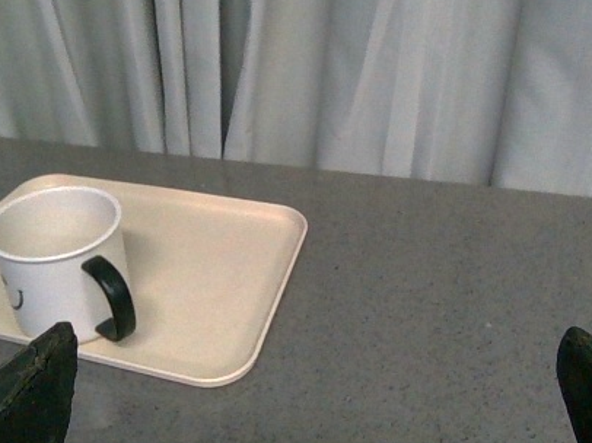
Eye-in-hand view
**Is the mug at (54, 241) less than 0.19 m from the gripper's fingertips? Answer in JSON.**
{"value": false}

